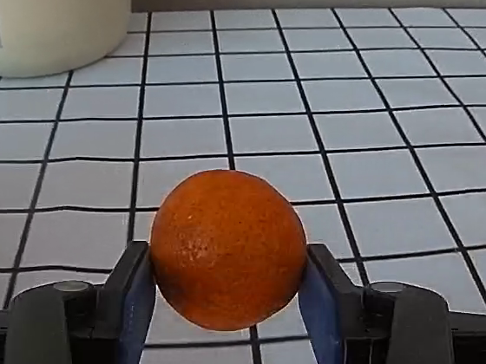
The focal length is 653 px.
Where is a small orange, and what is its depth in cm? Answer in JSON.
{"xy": [226, 261], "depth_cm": 13.5}
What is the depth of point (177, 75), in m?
0.41
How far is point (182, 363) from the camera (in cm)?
21.8
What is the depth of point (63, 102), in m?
0.38
